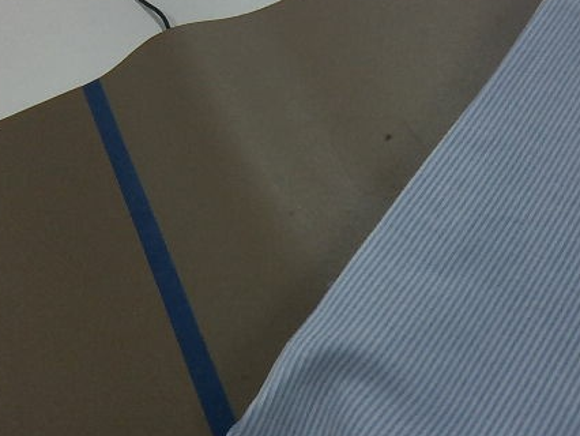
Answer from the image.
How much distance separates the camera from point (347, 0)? Looks like 353 mm.
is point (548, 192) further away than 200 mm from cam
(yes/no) Yes.
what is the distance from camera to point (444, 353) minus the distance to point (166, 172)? Roughly -78 mm.
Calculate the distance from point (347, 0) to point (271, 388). They're about 226 mm apart.
